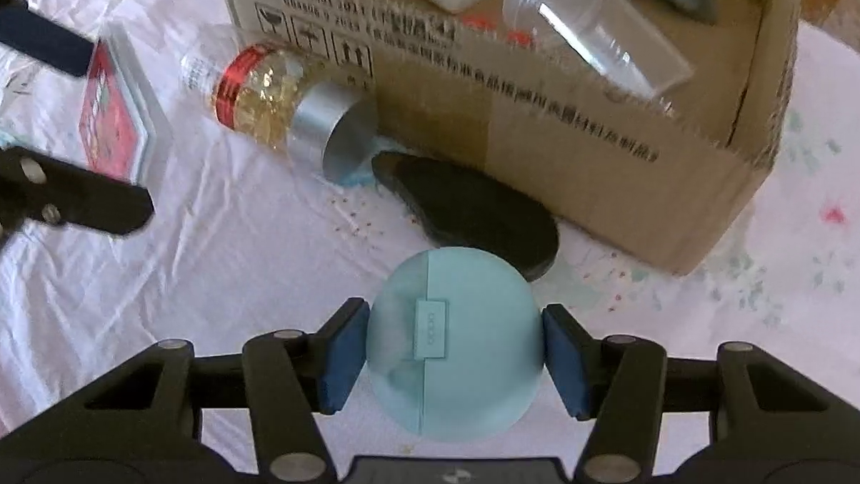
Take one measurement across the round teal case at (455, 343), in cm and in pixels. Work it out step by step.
True span ≈ 5.2 cm
Edges: (455, 247), (455, 442)
Apparent span = 442 - 247 = 195 px
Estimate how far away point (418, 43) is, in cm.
18.6
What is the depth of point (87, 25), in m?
0.29
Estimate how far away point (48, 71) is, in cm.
26.2
